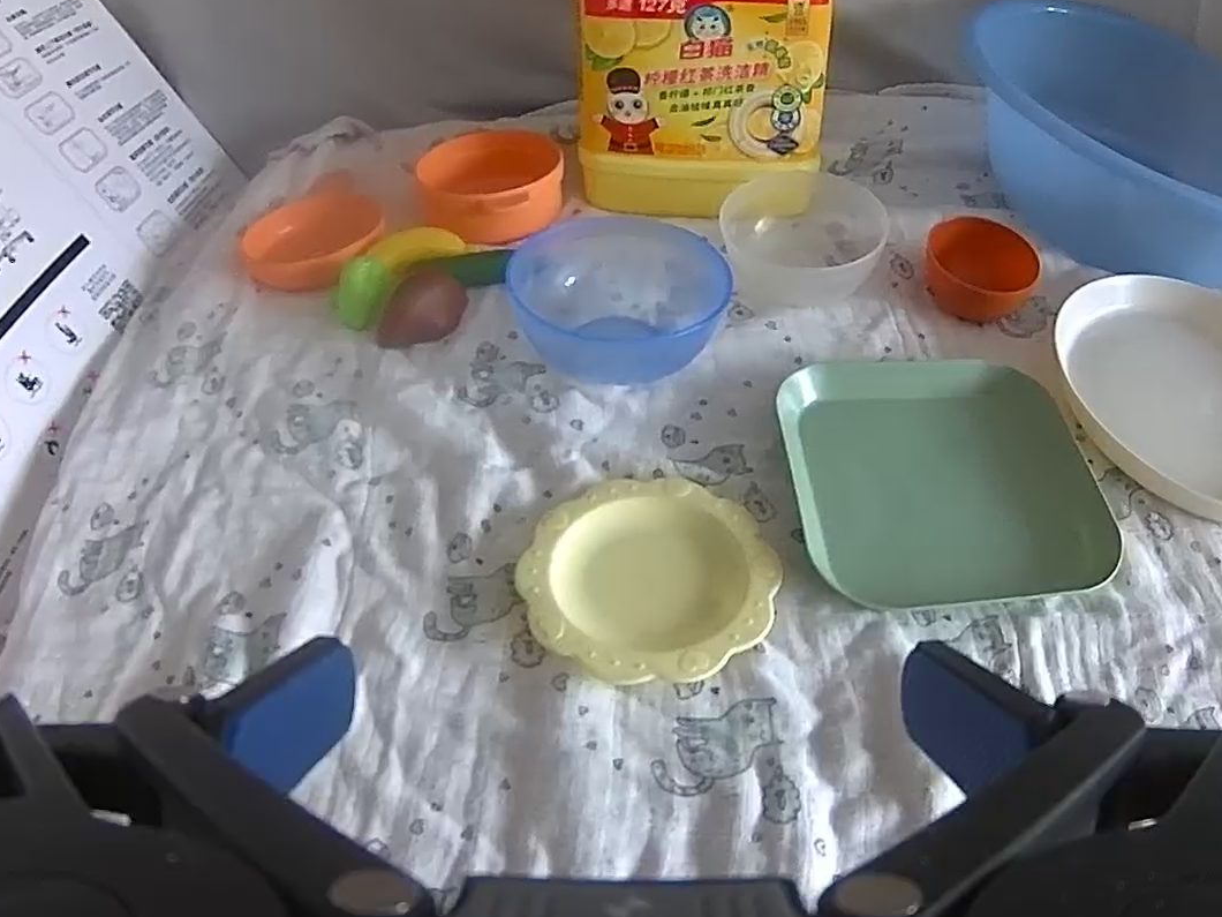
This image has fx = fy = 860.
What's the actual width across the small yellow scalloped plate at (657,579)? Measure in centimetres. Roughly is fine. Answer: 10
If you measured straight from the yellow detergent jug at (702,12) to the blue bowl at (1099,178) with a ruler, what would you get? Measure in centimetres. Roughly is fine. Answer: 24
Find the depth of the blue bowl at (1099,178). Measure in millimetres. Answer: 420
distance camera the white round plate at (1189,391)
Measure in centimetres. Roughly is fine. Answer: 40
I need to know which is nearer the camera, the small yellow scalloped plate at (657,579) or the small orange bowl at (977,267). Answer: small yellow scalloped plate
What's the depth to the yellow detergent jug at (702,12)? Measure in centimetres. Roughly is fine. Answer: 43
